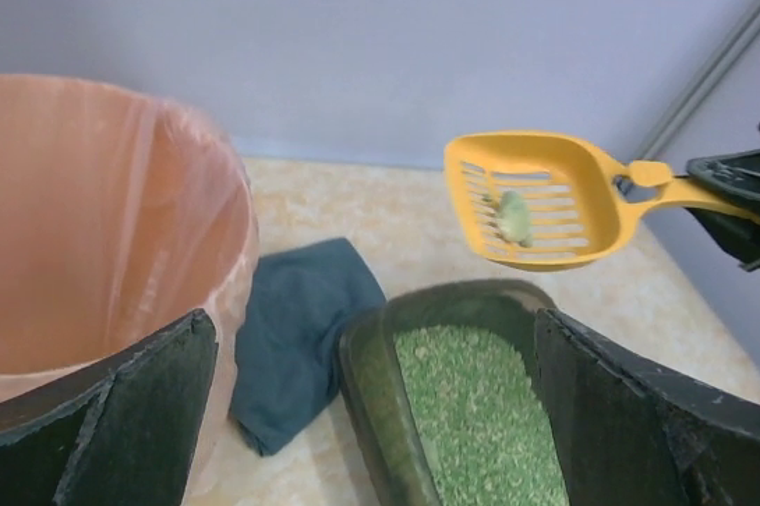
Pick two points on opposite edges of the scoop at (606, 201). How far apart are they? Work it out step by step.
Real size: about 18.5 cm
Edge pixels: (453, 201), (725, 201)
Size in the image = 725 - 453 = 272 px
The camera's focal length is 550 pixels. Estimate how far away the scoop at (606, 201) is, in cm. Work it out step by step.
Distance from the camera = focal length * real size / size in the image = 550 * 18.5 / 272 = 37.4 cm
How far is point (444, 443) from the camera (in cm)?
51.7
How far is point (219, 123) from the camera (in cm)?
74.5
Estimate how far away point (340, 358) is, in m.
0.504
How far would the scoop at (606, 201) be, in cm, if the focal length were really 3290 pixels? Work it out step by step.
Distance from the camera = focal length * real size / size in the image = 3290 * 18.5 / 272 = 223.8 cm
